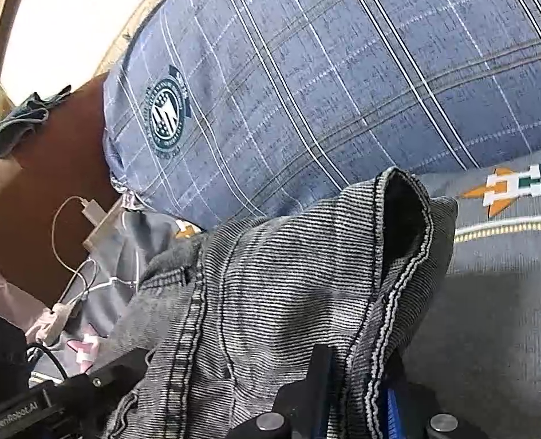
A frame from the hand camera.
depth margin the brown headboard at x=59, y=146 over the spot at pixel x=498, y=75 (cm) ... 45.9
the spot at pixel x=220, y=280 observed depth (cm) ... 18.7
